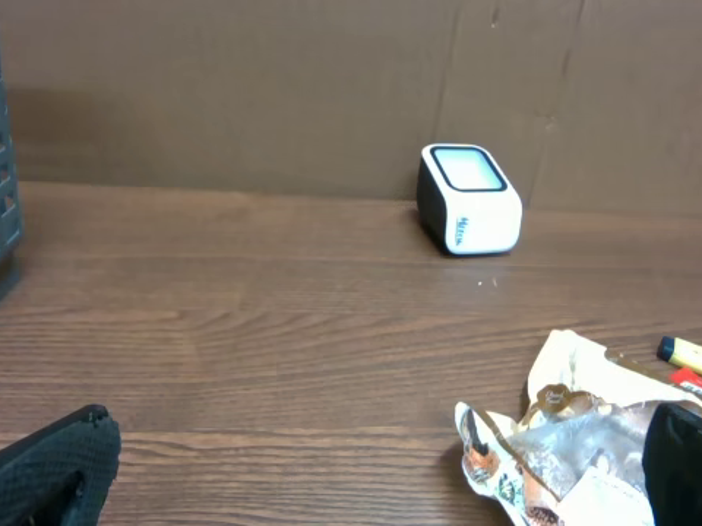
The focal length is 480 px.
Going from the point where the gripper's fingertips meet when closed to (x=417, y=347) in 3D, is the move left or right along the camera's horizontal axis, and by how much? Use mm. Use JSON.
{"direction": "right", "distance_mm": 49}

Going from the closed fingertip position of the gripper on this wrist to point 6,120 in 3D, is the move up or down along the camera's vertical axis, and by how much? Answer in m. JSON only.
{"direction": "up", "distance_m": 0.138}

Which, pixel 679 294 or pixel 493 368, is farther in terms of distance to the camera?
pixel 679 294

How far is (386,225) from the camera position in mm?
561

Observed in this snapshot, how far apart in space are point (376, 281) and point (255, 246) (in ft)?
0.44

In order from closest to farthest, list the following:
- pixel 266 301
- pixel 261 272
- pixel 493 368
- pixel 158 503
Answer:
pixel 158 503
pixel 493 368
pixel 266 301
pixel 261 272

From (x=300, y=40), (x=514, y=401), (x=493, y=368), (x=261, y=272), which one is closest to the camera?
(x=514, y=401)

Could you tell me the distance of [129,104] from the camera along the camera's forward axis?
56.7cm

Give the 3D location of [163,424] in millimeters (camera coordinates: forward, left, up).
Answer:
(294, 114, -99)

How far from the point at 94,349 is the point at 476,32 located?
0.50 m

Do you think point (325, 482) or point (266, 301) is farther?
point (266, 301)

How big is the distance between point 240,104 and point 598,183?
48.2 cm

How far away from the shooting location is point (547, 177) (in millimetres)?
628

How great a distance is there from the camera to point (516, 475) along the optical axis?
0.806 feet

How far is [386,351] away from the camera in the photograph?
36.7 cm

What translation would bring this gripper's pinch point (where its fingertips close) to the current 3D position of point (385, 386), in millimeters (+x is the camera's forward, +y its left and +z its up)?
(240, -21, -53)

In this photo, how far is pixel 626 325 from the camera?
421 millimetres

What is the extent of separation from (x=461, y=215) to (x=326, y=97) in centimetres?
22.3

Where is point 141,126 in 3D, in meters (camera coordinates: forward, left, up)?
(0.579, 0.251, 0.164)

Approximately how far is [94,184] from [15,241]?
241 mm

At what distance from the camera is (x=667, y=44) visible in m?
0.55

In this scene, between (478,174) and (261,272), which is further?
(478,174)

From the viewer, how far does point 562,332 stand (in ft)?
1.22

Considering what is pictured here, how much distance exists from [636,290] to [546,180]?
8.24 inches

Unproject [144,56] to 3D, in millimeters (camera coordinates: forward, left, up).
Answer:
(541, 232, 232)

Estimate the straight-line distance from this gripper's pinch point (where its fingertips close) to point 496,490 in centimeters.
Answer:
18.6

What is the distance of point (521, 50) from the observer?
54.7cm
